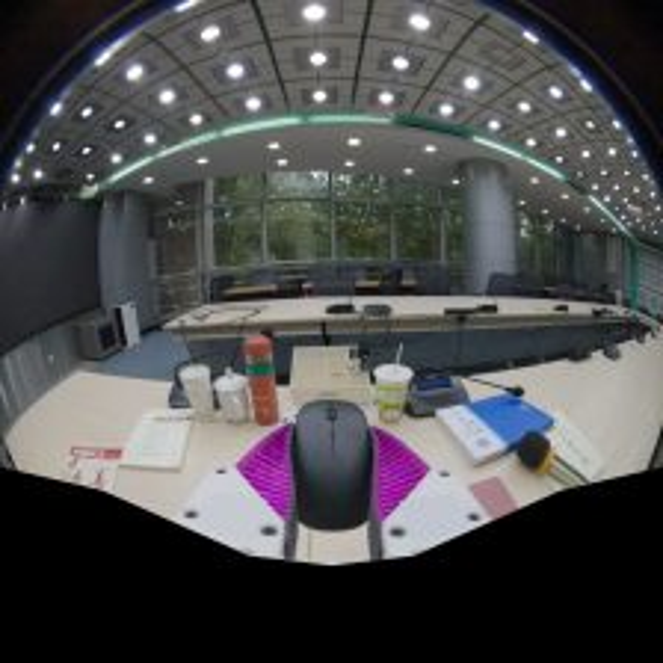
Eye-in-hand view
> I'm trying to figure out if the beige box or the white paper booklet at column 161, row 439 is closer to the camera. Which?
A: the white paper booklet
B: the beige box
A
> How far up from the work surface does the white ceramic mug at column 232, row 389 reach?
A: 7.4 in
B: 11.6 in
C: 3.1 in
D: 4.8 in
D
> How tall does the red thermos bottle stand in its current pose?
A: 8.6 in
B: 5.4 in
A
